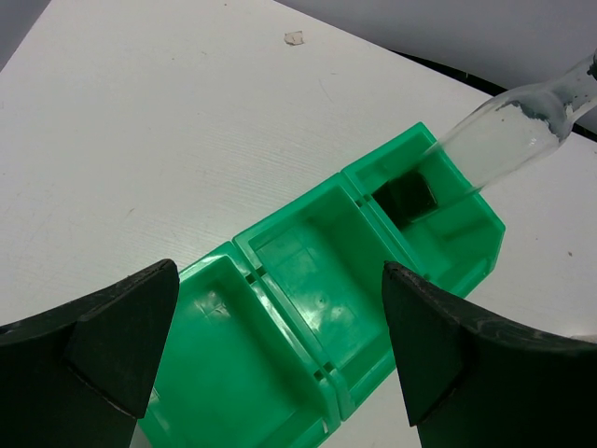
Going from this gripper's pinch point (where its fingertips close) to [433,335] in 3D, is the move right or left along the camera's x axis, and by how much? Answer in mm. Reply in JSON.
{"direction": "right", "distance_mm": 42}

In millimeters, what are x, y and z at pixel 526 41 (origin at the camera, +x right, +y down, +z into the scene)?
(332, -262, 511)

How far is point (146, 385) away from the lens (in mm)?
118

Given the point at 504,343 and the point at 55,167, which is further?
the point at 55,167

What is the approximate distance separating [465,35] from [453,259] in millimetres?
332

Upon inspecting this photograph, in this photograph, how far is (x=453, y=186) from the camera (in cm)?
37.5

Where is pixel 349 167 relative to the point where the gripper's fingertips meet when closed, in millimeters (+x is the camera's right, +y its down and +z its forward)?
(59, -72, 189)

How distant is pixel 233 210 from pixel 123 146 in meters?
0.129

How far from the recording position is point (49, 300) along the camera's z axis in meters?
0.309

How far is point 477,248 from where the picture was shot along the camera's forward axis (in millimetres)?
399

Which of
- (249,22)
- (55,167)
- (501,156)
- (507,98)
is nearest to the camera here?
(507,98)

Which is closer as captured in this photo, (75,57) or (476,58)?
(75,57)

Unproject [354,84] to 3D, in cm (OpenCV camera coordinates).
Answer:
(8.2, -18.8, 48.0)

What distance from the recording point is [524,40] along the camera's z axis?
510mm

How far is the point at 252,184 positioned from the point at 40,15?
0.961 ft

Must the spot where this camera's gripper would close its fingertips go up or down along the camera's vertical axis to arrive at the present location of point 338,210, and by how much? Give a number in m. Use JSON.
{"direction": "up", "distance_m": 0.033}

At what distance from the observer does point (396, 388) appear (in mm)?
365

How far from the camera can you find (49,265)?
31.7 centimetres

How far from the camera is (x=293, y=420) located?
1.027ft

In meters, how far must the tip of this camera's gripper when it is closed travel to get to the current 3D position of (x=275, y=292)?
0.138

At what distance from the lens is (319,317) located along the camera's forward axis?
1.194 feet

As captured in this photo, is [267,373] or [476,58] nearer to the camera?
[267,373]

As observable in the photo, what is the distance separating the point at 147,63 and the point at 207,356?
12.68 inches

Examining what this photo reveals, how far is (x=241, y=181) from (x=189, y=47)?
0.593 ft

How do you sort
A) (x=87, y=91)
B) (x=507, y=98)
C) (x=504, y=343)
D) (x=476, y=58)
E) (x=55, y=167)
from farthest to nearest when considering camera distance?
(x=476, y=58)
(x=87, y=91)
(x=55, y=167)
(x=507, y=98)
(x=504, y=343)

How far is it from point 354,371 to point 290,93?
0.322 metres

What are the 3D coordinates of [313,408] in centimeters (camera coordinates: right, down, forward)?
(1.8, 14.8, 29.9)
